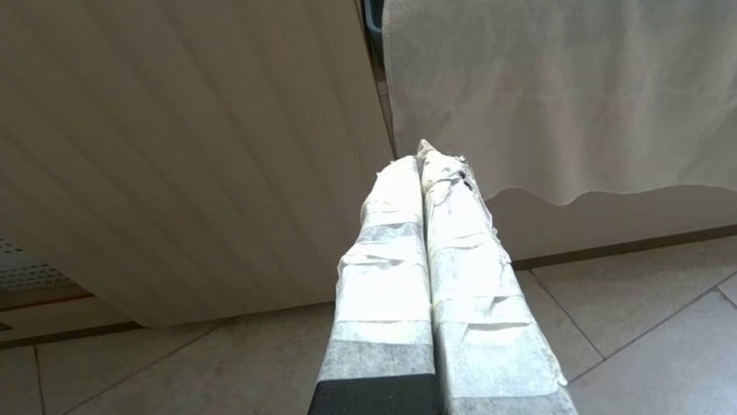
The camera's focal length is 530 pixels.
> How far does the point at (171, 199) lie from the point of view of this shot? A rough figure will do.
Roughly 501 mm.
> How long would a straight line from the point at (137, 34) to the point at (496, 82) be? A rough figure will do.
Roughly 264 mm.
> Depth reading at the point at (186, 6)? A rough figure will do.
Roughly 322 mm.
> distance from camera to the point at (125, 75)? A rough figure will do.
Roughly 366 mm.
